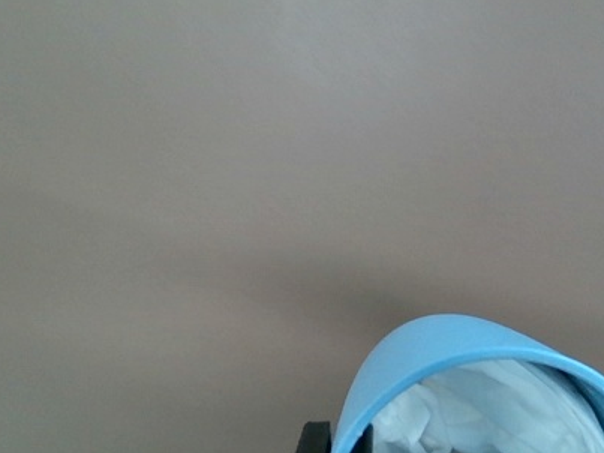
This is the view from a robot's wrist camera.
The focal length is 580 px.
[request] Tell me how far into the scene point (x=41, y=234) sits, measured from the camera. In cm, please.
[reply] ~43.6cm
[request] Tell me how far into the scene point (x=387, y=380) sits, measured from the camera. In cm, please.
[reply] ~13.3cm
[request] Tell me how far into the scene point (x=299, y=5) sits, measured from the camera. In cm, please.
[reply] ~39.1cm
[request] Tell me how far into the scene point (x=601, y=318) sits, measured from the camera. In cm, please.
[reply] ~40.2cm
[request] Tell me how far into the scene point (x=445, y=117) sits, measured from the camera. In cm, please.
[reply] ~39.2cm
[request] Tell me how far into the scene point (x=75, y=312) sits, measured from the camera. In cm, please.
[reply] ~44.3cm
